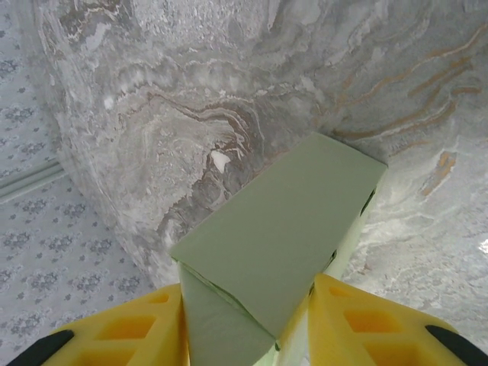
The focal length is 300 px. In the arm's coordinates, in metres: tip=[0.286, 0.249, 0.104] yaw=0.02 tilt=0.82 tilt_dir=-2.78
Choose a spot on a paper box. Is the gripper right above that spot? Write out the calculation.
Paper box: pixel (282, 229)
Spot straight below the gripper: (376, 174)
Offset right in the picture ≈ -0.005 m
Offset up in the picture ≈ 0.010 m (as if seen from straight overhead; perspective puts the point's pixel below the landing spot)
Picture right, in the arm's axes = (cos(yaw), sin(yaw)) = (cos(0.02), sin(0.02)) = (1.000, 0.020)
Picture up, in the arm's axes = (-sin(yaw), cos(yaw)) = (-0.020, 1.000)
Move = offset right * picture right + offset up * picture up = -0.005 * (1.000, 0.020) + 0.010 * (-0.020, 1.000) = (-0.005, 0.010) m
New position = tip + move = (0.286, 0.249) + (-0.005, 0.010) = (0.281, 0.259) m
Distance to move = sqrt((-0.005)^2 + 0.010^2) = 0.011 m
Lined up (within 0.02 m)? 0.011 < 0.02, so yes
